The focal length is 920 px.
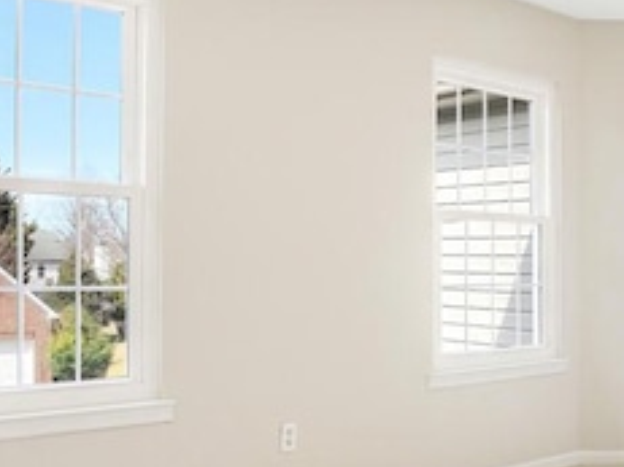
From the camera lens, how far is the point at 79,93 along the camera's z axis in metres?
3.46

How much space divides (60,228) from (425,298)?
1.73 m

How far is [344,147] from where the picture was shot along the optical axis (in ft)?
13.3

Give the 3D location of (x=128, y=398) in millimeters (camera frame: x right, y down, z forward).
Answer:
(-650, 602, 3440)

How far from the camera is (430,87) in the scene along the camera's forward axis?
4428 millimetres

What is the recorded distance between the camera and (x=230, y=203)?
3.70 meters

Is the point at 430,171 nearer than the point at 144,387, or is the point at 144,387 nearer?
the point at 144,387

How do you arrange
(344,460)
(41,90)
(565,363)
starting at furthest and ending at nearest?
(565,363) → (344,460) → (41,90)

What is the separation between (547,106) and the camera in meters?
4.97

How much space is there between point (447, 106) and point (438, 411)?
156cm

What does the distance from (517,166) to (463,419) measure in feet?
4.64

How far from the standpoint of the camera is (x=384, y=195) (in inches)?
166

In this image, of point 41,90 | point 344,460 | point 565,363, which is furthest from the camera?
point 565,363

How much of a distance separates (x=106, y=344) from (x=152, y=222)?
1.54 feet

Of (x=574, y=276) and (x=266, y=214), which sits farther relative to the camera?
(x=574, y=276)

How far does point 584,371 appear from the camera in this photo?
5000 millimetres

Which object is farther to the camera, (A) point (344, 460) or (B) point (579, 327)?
(B) point (579, 327)

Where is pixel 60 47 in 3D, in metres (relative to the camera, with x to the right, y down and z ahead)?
(-0.86, -0.64, 3.43)

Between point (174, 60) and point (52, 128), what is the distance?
20.1 inches

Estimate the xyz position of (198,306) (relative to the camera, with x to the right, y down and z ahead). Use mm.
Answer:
(-416, 282, 3588)

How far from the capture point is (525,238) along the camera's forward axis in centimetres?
490

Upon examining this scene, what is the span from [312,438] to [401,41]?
72.6 inches

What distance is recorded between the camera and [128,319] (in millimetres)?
3498
